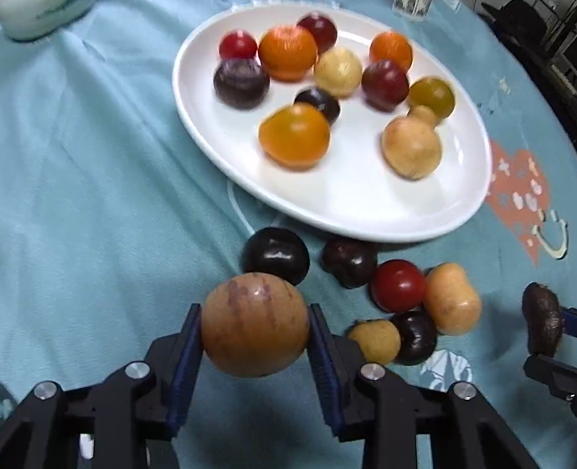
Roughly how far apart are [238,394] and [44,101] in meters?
0.265

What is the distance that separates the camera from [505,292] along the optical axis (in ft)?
0.678

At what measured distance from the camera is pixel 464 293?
0.514 ft

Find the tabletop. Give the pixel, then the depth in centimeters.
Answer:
(57, 192), 16.3 centimeters

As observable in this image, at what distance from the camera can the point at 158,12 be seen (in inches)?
10.11

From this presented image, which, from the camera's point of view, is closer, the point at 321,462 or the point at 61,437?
the point at 61,437

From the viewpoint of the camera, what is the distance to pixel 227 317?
0.099m

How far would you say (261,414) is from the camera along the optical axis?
0.469 feet

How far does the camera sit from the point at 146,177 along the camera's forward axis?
180 millimetres

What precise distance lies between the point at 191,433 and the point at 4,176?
213 millimetres

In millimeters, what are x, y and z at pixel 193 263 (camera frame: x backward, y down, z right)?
(-167, 16, -52)

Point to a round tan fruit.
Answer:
[255, 323]

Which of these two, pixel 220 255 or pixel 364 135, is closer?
pixel 220 255

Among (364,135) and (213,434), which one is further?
(364,135)

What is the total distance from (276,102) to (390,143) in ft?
0.287

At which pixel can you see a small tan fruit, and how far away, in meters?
(375, 341), 0.152 meters

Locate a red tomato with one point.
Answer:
[399, 285]

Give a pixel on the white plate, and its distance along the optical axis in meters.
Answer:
(356, 208), 0.196 meters

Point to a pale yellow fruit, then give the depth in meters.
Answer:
(452, 299), 0.156 meters

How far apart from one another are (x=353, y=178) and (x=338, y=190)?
16 mm

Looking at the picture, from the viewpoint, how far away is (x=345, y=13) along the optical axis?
262 mm

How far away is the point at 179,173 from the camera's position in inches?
7.17

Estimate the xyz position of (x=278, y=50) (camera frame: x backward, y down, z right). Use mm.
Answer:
(-206, -137, -4)
